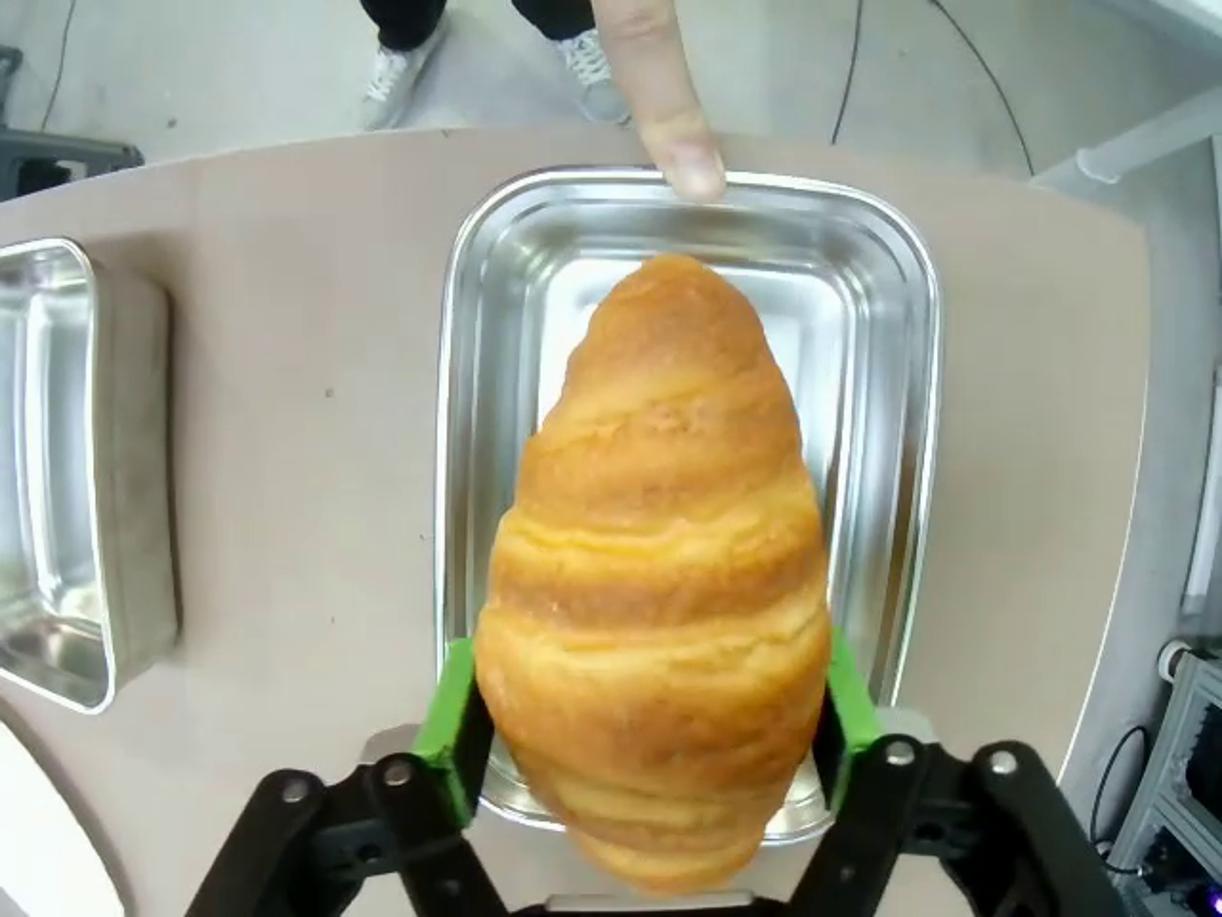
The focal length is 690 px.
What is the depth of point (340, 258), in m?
0.226
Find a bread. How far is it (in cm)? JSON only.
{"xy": [659, 575], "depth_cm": 10.4}
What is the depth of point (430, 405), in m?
0.229
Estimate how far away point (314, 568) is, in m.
0.244
